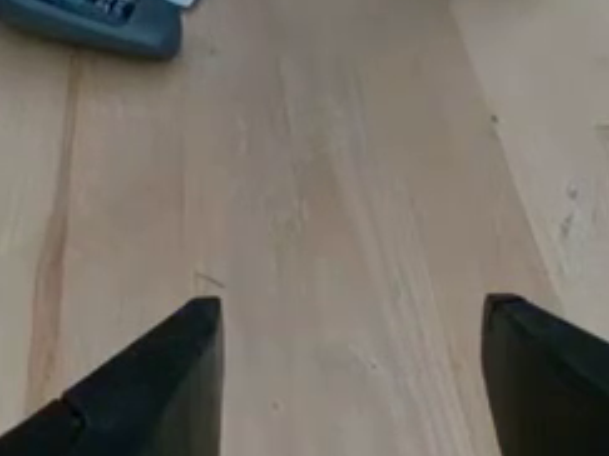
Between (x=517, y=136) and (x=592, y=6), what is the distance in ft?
0.37

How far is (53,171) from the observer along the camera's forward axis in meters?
0.33

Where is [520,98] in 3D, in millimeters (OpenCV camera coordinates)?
(100, -60, 381)

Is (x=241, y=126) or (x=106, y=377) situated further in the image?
(x=241, y=126)

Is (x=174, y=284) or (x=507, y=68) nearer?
(x=174, y=284)

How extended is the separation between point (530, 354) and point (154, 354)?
4.1 cm

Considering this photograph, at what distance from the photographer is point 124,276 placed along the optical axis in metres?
0.30

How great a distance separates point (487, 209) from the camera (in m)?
0.34

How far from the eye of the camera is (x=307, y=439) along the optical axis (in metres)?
0.27

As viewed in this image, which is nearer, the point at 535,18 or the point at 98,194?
the point at 98,194

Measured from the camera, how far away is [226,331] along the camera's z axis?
29.4 centimetres

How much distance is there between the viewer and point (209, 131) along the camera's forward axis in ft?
1.16

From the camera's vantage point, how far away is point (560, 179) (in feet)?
1.15

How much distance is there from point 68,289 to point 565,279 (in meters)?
0.19

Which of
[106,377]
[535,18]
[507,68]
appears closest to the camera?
[106,377]

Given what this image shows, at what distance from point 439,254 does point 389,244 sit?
0.065ft

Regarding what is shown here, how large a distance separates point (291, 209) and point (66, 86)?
4.80 inches

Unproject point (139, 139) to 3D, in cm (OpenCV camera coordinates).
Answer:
(-7.2, -3.8, 34.7)

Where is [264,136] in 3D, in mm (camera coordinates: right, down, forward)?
(-18, -40, 354)

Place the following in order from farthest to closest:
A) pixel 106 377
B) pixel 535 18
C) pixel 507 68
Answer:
pixel 535 18
pixel 507 68
pixel 106 377

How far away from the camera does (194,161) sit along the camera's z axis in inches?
13.45

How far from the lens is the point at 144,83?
0.37 metres

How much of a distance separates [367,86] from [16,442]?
32.7cm
